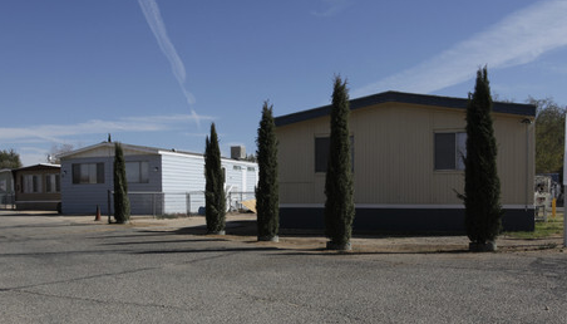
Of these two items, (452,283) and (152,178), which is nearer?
(452,283)

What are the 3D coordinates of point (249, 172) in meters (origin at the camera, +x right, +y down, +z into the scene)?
(-2.04, 0.63, 30.27)

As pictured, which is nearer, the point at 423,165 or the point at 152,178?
the point at 423,165

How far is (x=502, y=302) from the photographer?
5731 millimetres

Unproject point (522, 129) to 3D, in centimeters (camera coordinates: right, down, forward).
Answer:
(580, -78, 1303)

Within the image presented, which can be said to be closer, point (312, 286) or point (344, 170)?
point (312, 286)

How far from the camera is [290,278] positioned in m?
7.35

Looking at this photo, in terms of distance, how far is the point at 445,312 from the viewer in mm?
5315

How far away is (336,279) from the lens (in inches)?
283

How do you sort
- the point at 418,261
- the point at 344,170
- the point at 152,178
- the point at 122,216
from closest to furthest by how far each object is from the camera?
the point at 418,261, the point at 344,170, the point at 122,216, the point at 152,178

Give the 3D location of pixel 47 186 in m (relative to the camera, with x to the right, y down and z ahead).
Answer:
(-14.97, 1.55, 32.01)

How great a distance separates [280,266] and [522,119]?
7.93 metres

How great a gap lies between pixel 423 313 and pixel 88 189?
23377 millimetres

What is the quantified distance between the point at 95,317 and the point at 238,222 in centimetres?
1425

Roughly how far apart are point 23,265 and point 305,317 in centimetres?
597

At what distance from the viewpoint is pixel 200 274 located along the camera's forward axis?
773cm

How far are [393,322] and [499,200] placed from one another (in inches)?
238

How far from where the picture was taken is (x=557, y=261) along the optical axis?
8.51 m

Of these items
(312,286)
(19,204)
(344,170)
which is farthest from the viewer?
(19,204)

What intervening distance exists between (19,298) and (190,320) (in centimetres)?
255

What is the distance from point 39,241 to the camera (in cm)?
1295

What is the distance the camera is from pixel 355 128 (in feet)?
47.5

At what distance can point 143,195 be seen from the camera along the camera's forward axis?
23547mm
